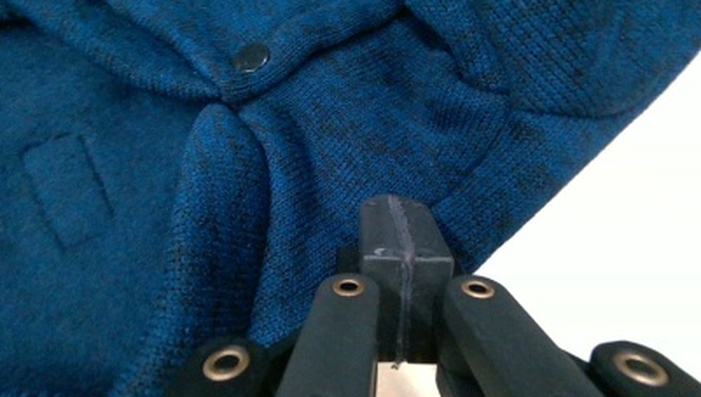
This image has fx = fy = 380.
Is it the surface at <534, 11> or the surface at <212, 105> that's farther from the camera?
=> It would be the surface at <212, 105>.
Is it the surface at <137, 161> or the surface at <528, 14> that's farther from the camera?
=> It would be the surface at <137, 161>.
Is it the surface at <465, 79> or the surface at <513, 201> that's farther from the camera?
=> It would be the surface at <465, 79>.
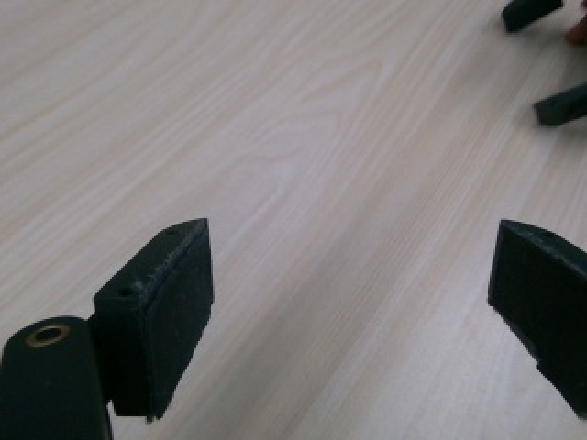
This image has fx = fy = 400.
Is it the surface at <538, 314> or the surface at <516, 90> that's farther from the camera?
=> It would be the surface at <516, 90>.
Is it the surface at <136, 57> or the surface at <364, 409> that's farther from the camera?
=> It would be the surface at <136, 57>.
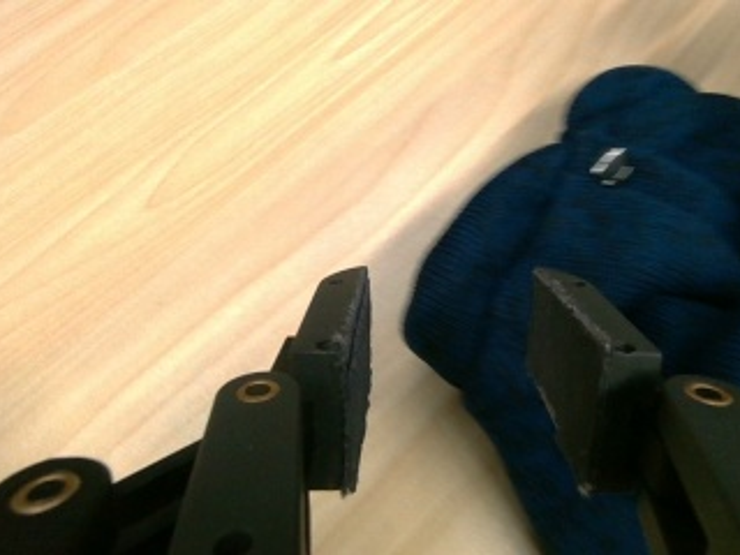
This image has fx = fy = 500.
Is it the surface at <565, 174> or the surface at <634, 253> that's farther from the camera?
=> It would be the surface at <565, 174>.
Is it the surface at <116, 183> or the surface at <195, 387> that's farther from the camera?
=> It would be the surface at <116, 183>.
